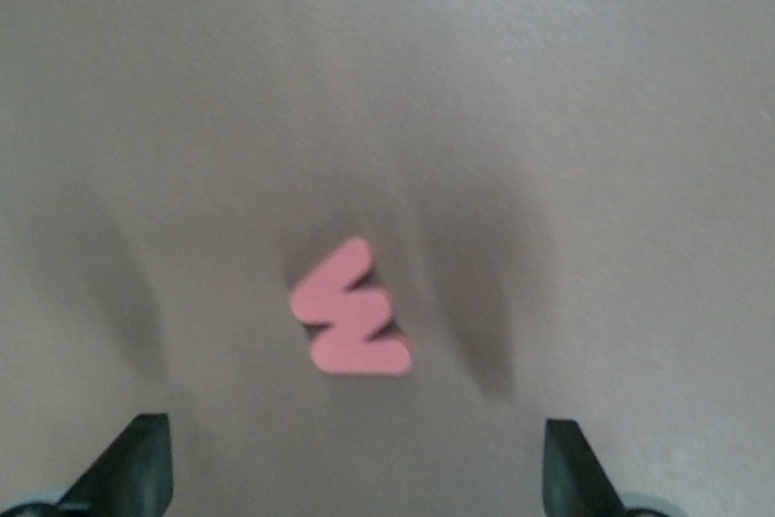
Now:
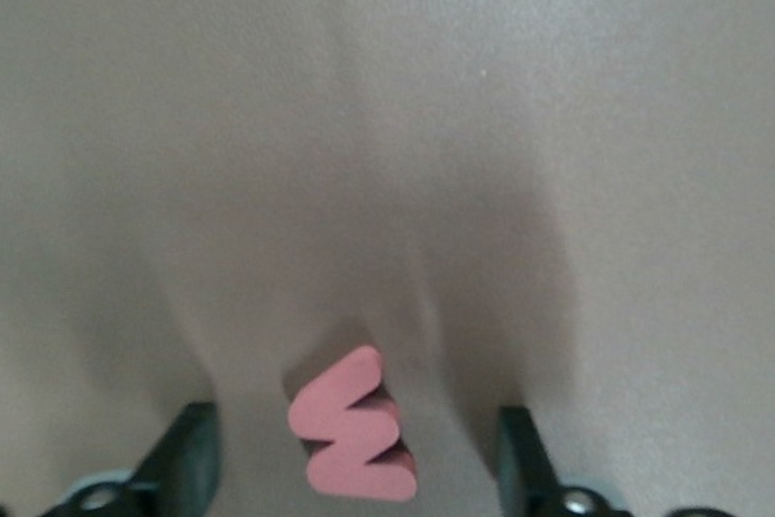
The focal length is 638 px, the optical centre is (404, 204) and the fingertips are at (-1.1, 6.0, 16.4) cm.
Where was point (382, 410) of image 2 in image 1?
[375, 292]
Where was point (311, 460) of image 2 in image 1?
[314, 342]
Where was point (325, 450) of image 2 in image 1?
[327, 332]
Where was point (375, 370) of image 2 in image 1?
[366, 256]
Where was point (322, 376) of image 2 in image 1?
[319, 267]
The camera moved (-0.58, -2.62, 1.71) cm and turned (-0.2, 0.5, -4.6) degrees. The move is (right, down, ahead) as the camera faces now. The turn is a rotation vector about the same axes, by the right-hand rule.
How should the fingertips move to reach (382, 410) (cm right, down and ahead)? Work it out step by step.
In image 1: (375, 292)
Lens distortion: small
With the camera's turn undone = (375, 292) rotated by (0.2, -0.5, 4.6) degrees = (363, 287)
Parallax in y = 287 - 410 = -123 px
Pixels from centre = 287 - 204 = 83 px
Depth = (focal length · move down - pixels from centre · move ahead) / parallax = (638 · (-2.62) - 83 · 1.71) / (-123) = (-1671.56 - 141.93) / (-123) = -1813.49 / (-123) = 14.7 cm
Right of the camera = (x - centre x) · depth / focal length = (382 - 404) · 14.7 / 638 = -0.5 cm
Down from the camera = (y - centre y) · depth / focal length = (410 - 204) · 14.7 / 638 = 4.7 cm
Offset = (right, down, depth) - fingertips = (-0.5, 4.7, 14.7) - (-1.1, 6.0, 16.4) = (0.6, -1.3, -1.7) cm
Between the fingers? maybe
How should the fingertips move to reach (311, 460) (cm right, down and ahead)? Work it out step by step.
In image 1: (314, 342)
Lens distortion: small
With the camera's turn undone = (314, 342) rotated by (0.2, -0.5, 4.6) degrees = (298, 332)
Parallax in y = 332 - 460 = -128 px
Pixels from centre = 332 - 204 = 128 px
Depth = (focal length · move down - pixels from centre · move ahead) / parallax = (638 · (-2.62) - 128 · 1.71) / (-128) = (-1671.56 - 218.88) / (-128) = -1890.44 / (-128) = 14.8 cm
Right of the camera = (x - centre x) · depth / focal length = (311 - 404) · 14.8 / 638 = -2.2 cm
Down from the camera = (y - centre y) · depth / focal length = (460 - 204) · 14.8 / 638 = 5.9 cm
Offset = (right, down, depth) - fingertips = (-2.2, 5.9, 14.8) - (-1.1, 6.0, 16.4) = (-1.1, -0.1, -1.6) cm
Between the fingers? yes
